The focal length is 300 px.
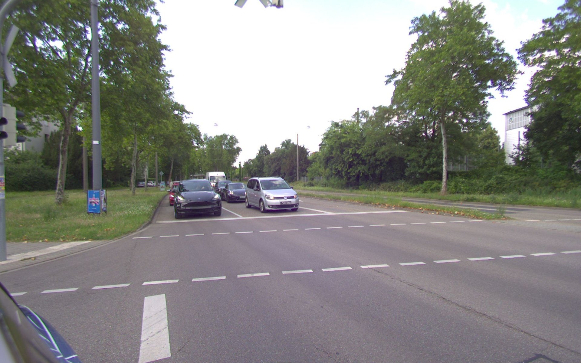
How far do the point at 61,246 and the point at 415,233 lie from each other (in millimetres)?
9060

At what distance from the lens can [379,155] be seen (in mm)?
33549

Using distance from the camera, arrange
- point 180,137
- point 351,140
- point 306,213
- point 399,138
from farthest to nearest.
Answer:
point 180,137, point 351,140, point 399,138, point 306,213

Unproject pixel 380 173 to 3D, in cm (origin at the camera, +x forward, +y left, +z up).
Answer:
(3930, -1230, 86)

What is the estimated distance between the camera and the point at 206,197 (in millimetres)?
12404

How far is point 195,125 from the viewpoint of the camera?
4555 cm

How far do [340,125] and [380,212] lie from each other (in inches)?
1010

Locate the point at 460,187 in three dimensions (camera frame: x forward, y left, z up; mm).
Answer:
(25812, -14874, -546)

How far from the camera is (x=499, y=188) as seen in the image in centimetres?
2392

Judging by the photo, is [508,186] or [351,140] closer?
[508,186]

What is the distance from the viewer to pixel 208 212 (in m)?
12.4

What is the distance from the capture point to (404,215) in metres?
11.7

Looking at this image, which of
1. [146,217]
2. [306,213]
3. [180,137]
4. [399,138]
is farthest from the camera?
[180,137]

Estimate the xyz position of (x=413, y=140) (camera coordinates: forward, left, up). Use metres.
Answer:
(34.57, -14.58, 4.48)

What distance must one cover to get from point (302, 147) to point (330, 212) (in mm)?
57227

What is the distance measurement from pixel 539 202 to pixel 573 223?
8023 millimetres

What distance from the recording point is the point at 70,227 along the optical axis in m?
9.43

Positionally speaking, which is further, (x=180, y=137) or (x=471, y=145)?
(x=180, y=137)

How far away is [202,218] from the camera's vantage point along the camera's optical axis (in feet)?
41.0

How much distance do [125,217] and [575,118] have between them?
95.7ft

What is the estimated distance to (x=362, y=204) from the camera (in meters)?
16.6

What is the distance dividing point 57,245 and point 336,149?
2996 cm

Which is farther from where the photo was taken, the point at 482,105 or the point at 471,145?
the point at 471,145
